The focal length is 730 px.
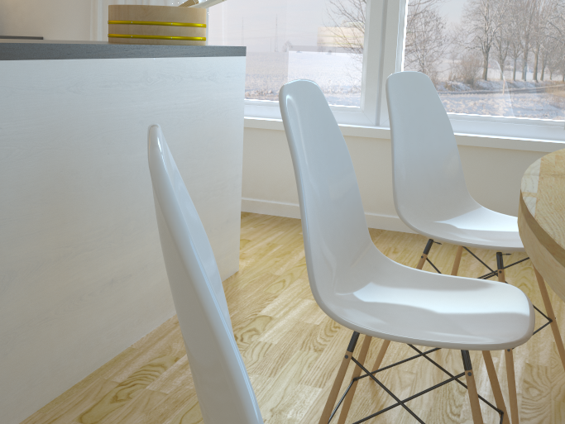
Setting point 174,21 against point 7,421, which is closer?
point 7,421

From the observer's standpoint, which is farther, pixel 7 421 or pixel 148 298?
pixel 148 298

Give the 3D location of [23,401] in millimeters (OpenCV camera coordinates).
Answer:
(-659, 481, 1864)

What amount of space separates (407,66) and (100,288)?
2304mm

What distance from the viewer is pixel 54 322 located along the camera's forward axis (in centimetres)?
194

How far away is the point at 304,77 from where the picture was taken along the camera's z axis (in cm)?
404

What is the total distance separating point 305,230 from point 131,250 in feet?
3.54

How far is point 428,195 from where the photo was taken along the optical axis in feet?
7.35

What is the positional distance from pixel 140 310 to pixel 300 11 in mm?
2207

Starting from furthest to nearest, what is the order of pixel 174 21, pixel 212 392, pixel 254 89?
pixel 254 89, pixel 174 21, pixel 212 392

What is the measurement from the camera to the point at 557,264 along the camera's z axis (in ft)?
3.24

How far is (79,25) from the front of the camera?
4.36 metres

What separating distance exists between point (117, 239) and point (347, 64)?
2.14 meters

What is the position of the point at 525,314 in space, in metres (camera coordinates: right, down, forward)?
(0.47, 0.20, 1.45)

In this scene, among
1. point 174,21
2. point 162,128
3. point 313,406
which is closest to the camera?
point 313,406

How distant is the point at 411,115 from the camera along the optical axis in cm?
221

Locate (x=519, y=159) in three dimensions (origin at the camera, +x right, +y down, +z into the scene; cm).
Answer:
(117, -26, 366)

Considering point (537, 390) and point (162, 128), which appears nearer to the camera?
point (537, 390)

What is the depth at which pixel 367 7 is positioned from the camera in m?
3.83

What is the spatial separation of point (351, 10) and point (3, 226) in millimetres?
2653

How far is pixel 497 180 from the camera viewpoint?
12.2 feet

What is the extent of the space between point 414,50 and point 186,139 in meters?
1.74

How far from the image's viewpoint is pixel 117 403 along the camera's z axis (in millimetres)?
1985
